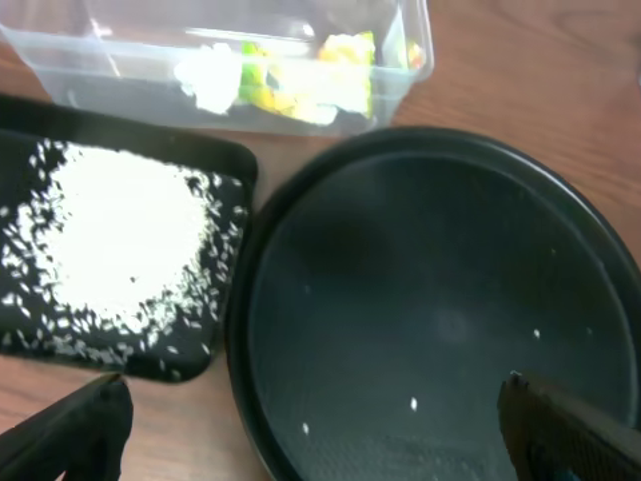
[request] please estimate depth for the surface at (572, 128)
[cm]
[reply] The depth is 46.9 cm.
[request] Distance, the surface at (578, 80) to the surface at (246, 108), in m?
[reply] I'd say 0.390 m.
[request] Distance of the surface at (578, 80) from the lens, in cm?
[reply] Looks like 49.8 cm.
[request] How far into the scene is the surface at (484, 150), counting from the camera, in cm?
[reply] 41.6 cm or so.
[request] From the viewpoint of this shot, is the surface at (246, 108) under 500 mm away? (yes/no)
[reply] yes
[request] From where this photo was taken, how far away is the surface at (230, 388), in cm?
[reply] Roughly 31.7 cm.
